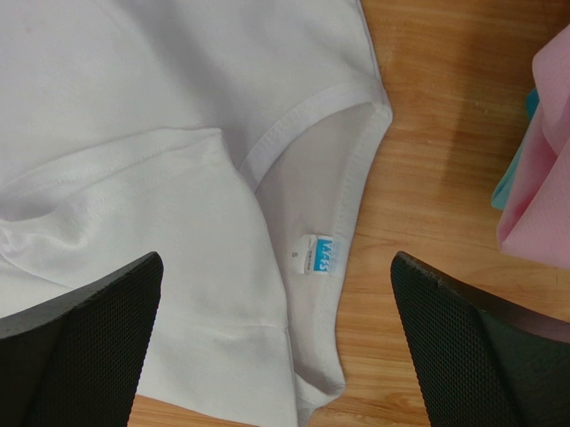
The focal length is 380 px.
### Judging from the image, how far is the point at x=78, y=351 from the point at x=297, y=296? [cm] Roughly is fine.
About 17 centimeters

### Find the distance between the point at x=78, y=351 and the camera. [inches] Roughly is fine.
About 3 inches

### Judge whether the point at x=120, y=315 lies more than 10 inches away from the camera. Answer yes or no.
No

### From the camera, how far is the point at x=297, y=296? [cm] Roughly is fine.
About 25 centimeters

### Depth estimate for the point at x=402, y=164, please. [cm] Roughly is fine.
About 23 centimeters

